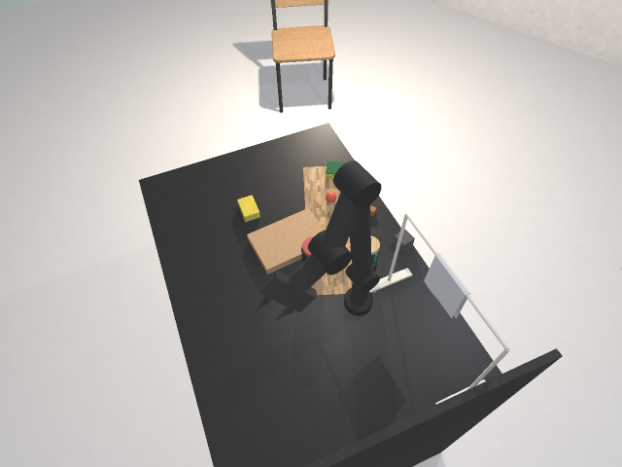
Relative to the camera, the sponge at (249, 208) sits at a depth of 1.59 meters.
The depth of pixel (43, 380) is 2.20 meters.
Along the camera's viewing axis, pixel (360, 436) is 1.17 meters out.
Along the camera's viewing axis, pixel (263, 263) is 1.46 meters out.
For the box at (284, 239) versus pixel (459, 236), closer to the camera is the box at (284, 239).
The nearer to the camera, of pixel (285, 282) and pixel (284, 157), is pixel (285, 282).
